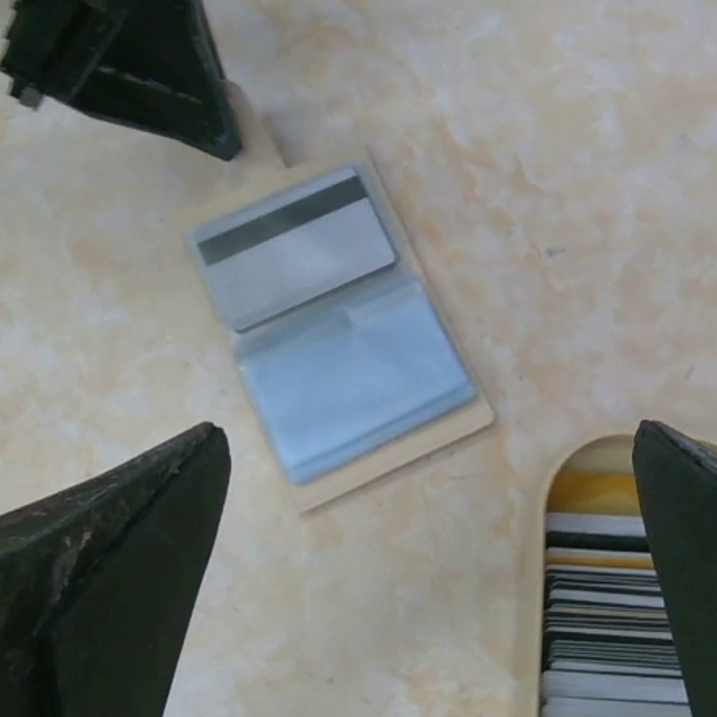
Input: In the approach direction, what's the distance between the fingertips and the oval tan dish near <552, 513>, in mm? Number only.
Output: 58
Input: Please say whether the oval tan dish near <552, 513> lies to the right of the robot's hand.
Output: Yes.
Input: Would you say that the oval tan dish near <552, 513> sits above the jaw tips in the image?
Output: No.
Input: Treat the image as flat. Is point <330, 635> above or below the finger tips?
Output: Below.
